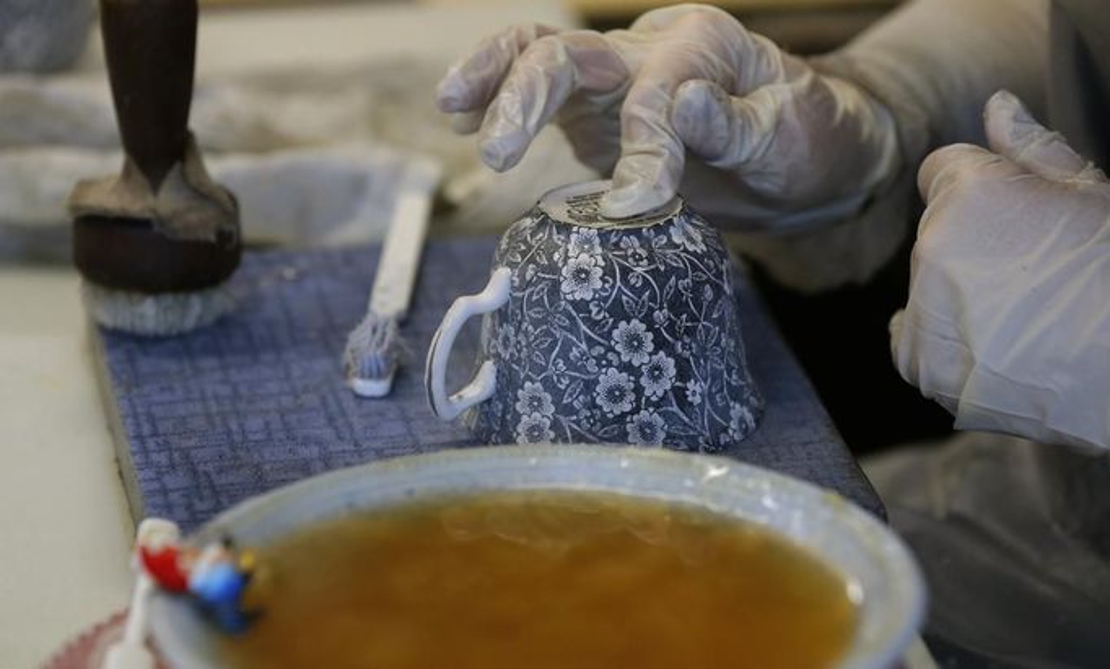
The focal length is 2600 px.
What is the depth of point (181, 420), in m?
0.866
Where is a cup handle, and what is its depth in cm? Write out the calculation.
Pixel: (446, 344)
Edge pixels: (440, 417), (498, 267)
Span in pixels = √((498 - 440)² + (417 - 267)²) = 161 px
Physical span ≈ 5.1 cm
Distance from the camera = focal length · physical span / span in pixels = 2600 · 5.1 / 161 = 82.4 cm
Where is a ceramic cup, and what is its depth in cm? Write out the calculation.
Pixel: (604, 334)
Edge pixels: (435, 337), (738, 331)
Span in pixels = √((738 - 435)² + (337 - 331)²) = 303 px
Physical span ≈ 9.5 cm
Distance from the camera = focal length · physical span / span in pixels = 2600 · 9.5 / 303 = 81.5 cm
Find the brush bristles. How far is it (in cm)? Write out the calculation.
Pixel: (155, 310)
Edge pixels: (85, 306), (230, 310)
Span in pixels = √((230 - 85)² + (310 - 306)²) = 145 px
Physical span ≈ 5.1 cm
Distance from the camera = focal length · physical span / span in pixels = 2600 · 5.1 / 145 = 91.4 cm
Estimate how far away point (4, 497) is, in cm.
84.9
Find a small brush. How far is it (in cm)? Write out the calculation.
Pixel: (391, 292)
Edge pixels: (362, 396), (423, 168)
Span in pixels = √((423 - 362)² + (396 - 168)²) = 236 px
Physical span ≈ 8.5 cm
Distance from the camera = focal length · physical span / span in pixels = 2600 · 8.5 / 236 = 93.6 cm
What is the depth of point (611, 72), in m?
0.894
